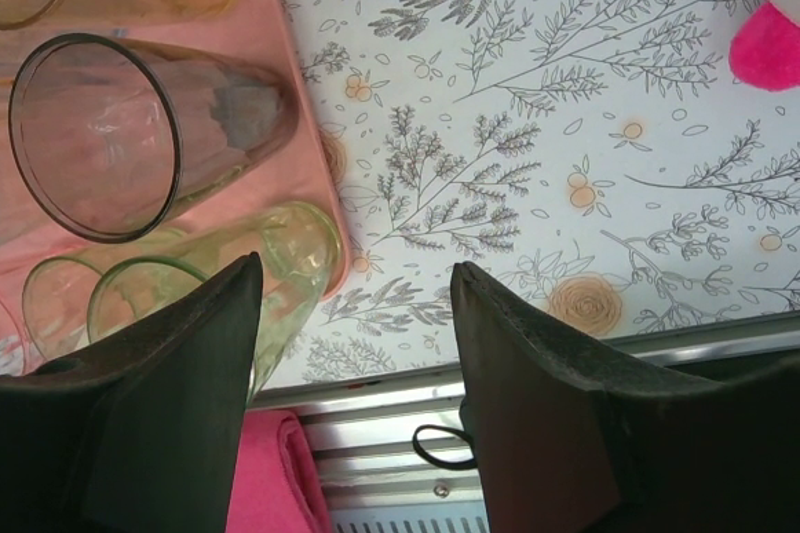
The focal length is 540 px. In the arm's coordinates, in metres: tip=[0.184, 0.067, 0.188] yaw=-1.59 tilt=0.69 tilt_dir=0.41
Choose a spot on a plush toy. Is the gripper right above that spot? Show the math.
Plush toy: pixel (764, 53)
Where the gripper would land: (461, 163)
Gap right in the picture: about 0.131 m
Gap up in the picture: about 0.061 m
Picture right, in the arm's axes = (cos(yaw), sin(yaw)) = (cos(-1.59), sin(-1.59)) = (-0.019, -1.000)
Picture up, in the arm's axes = (-sin(yaw), cos(yaw)) = (1.000, -0.019)
Move = gap right * picture right + gap up * picture up = 0.131 * (-0.019, -1.000) + 0.061 * (1.000, -0.019) = (0.059, -0.132) m
Target = tip + move = (0.184, 0.067) + (0.059, -0.132) = (0.243, -0.065) m
Distance to move = sqrt(0.059^2 + (-0.132)^2) = 0.145 m
Lined up (within 0.02 m)? 0.145 >= 0.02, so no
